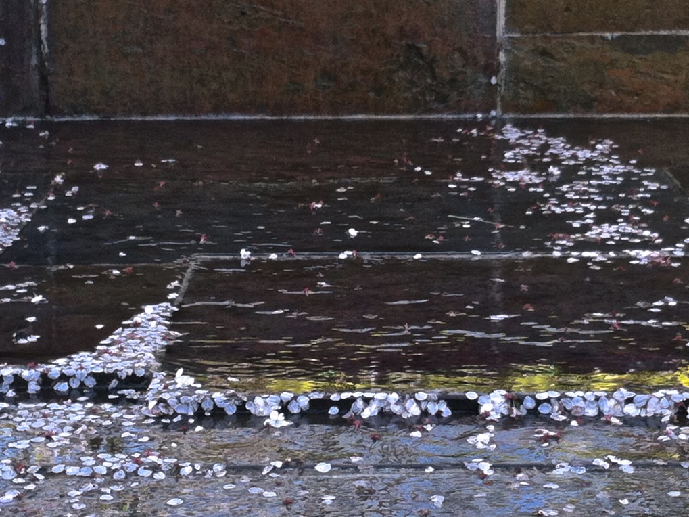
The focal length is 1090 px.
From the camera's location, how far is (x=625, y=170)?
4.78 m

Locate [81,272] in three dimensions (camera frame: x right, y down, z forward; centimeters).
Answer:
(-83, 4, 342)

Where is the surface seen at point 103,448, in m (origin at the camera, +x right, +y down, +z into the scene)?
(-0.50, 0.39, 2.23)

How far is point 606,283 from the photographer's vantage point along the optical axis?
3.26 meters

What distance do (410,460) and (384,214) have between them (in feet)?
6.64

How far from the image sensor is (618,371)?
2.57m

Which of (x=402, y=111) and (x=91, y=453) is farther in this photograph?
(x=402, y=111)

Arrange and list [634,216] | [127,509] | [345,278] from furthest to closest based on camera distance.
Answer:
[634,216]
[345,278]
[127,509]

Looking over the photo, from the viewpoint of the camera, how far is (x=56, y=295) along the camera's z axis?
3.19m

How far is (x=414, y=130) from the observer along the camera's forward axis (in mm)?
5883

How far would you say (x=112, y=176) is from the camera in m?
4.76

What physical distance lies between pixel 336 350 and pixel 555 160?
258 centimetres

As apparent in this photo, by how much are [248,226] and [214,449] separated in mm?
1821

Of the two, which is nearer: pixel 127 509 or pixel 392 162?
pixel 127 509

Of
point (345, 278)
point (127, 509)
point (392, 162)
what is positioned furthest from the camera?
point (392, 162)

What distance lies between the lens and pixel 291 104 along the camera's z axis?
6.26 metres

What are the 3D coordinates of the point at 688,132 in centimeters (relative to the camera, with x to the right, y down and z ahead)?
(180, -66, 569)

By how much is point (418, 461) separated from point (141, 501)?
551mm

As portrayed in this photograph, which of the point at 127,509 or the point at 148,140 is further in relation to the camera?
the point at 148,140

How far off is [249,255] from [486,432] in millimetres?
1475

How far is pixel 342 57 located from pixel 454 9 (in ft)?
2.24

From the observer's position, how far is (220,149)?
212 inches

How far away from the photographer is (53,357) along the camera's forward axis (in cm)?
269
